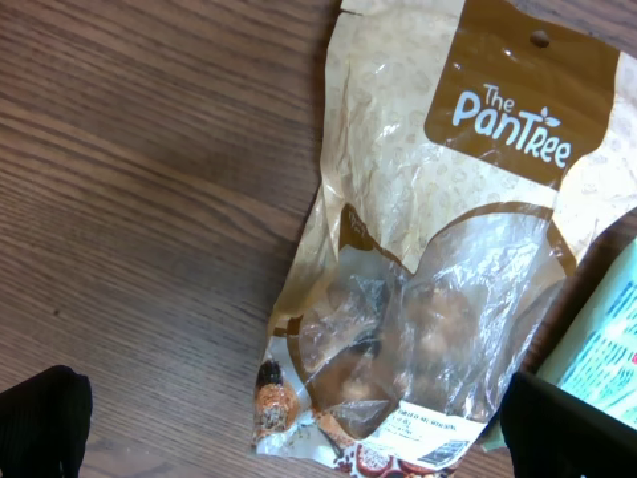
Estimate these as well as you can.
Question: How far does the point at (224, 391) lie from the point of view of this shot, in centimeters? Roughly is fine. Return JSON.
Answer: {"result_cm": 23}

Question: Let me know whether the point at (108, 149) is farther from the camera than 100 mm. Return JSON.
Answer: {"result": true}

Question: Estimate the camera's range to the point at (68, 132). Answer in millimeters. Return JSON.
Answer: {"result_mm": 198}

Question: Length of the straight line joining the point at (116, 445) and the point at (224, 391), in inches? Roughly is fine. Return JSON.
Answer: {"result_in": 3}

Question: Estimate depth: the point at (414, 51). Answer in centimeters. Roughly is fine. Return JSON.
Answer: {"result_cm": 16}

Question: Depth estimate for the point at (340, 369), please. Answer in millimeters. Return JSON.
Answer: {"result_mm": 190}

